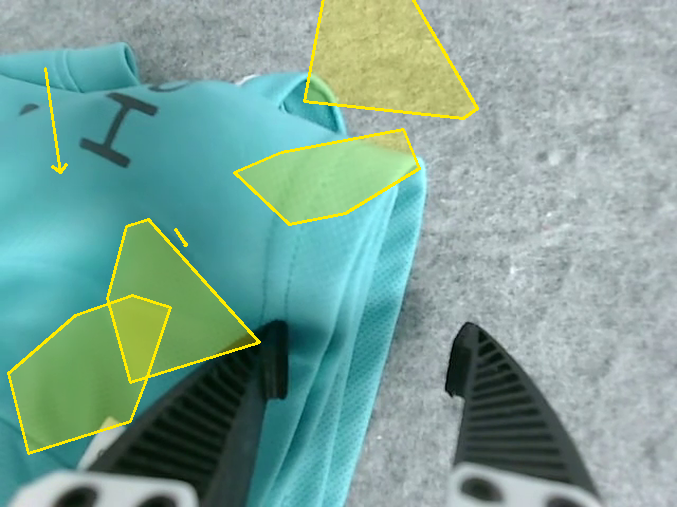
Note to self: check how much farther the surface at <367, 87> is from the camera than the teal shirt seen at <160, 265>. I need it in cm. ~3.9 centimetres.
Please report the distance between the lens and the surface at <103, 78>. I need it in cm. ~14.7 centimetres.
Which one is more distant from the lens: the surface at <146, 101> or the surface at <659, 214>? The surface at <659, 214>.
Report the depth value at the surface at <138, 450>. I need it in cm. ~8.1 centimetres.
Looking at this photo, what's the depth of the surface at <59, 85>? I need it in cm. ~14.9 centimetres.
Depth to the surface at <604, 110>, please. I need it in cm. ~14.7 centimetres.
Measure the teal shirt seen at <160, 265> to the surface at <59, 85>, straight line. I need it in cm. ~7.6 centimetres.
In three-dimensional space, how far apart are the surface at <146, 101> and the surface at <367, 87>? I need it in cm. ~7.0 centimetres.
